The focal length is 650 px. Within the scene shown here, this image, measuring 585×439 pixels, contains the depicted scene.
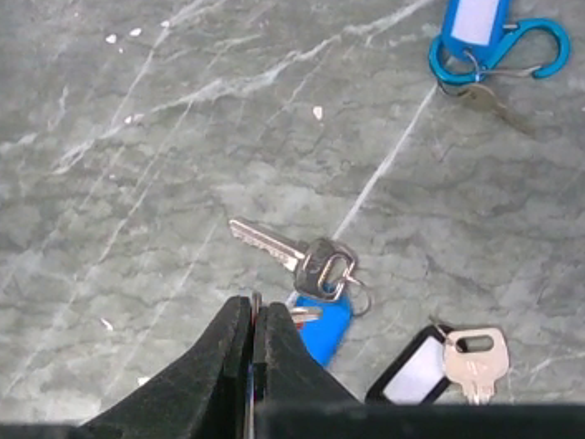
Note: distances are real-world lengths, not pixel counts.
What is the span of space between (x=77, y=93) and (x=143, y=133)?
0.03 m

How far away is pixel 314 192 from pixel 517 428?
0.719 feet

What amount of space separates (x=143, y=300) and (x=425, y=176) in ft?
0.41

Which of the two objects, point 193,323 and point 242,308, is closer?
point 242,308

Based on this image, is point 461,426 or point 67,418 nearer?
point 461,426

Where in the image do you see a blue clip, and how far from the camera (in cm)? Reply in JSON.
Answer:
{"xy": [478, 9], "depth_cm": 24.6}

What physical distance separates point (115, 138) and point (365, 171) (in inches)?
4.13

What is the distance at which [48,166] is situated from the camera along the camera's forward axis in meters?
0.28

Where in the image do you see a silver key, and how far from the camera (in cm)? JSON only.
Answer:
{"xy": [287, 244], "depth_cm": 25.9}

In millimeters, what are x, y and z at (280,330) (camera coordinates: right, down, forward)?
(-2, 21, 123)

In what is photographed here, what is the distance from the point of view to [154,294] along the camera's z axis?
26.7 centimetres

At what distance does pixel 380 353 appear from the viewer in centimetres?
25.4

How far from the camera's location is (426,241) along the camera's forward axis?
25.4cm

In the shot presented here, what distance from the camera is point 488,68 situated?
0.25 m

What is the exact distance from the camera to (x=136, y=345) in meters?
0.27

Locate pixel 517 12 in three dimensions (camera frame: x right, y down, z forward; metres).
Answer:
(0.087, -0.080, 0.253)

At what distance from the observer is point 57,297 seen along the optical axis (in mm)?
273

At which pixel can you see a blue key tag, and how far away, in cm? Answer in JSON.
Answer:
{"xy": [327, 328], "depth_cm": 25.2}

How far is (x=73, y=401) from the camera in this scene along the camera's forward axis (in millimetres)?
269

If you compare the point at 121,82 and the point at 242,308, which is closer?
the point at 242,308
